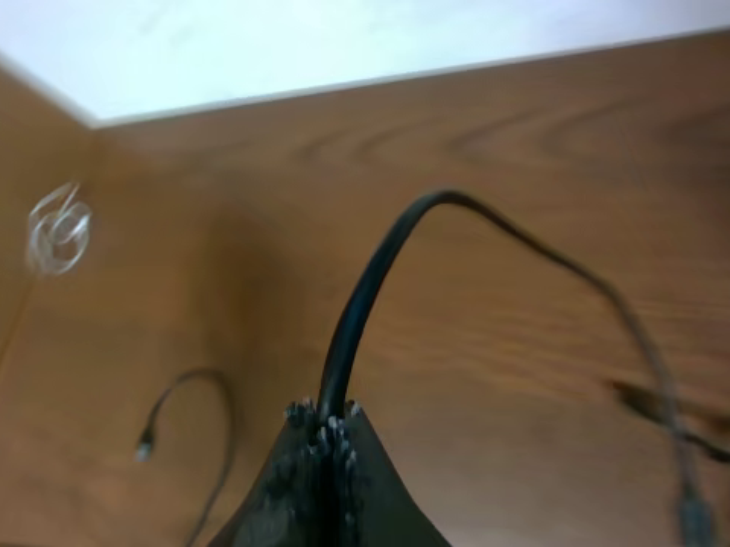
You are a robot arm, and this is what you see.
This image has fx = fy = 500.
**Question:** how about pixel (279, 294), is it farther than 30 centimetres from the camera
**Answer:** yes

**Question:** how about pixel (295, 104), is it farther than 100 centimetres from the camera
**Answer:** no

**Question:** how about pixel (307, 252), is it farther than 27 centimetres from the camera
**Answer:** yes

